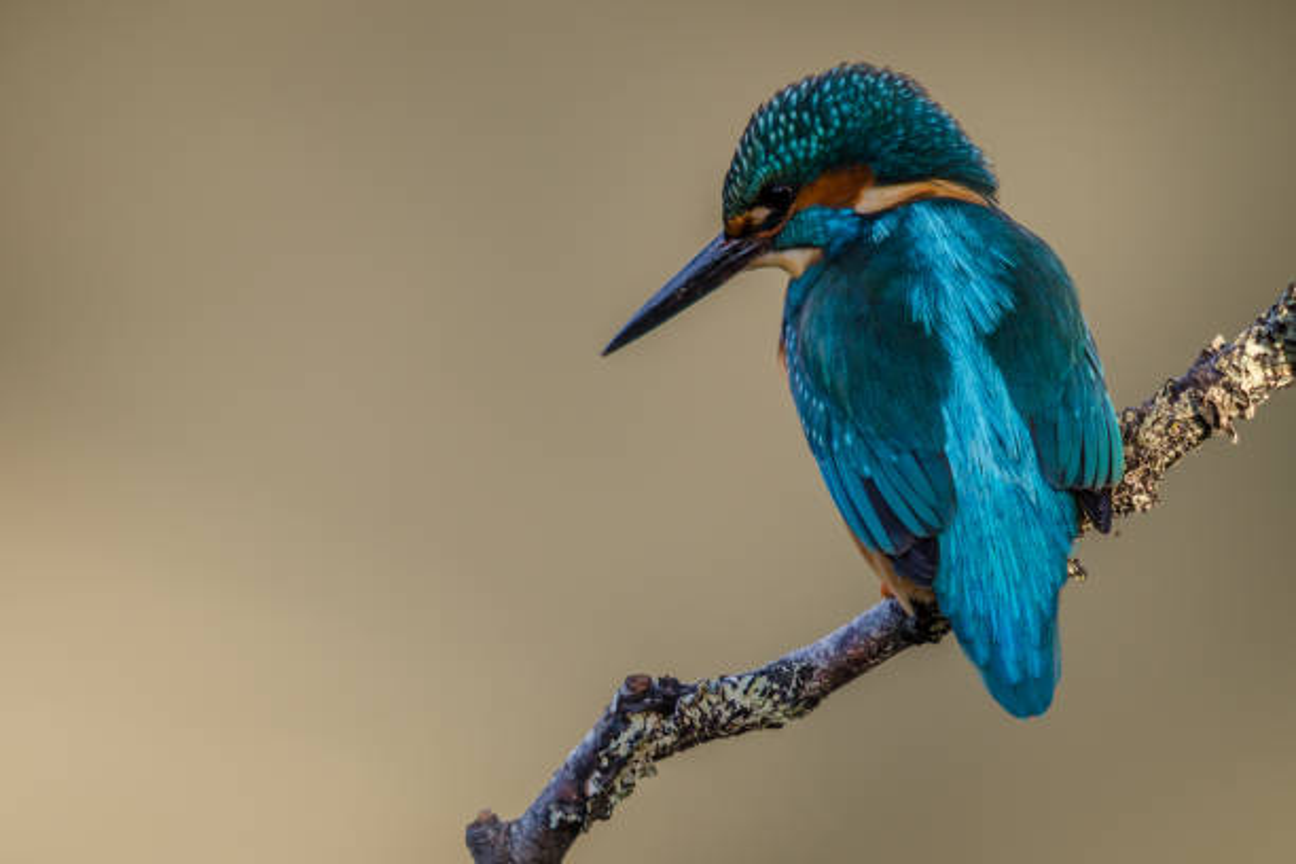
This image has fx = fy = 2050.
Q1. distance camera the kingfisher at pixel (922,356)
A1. It's roughly 14.0in from the lens.

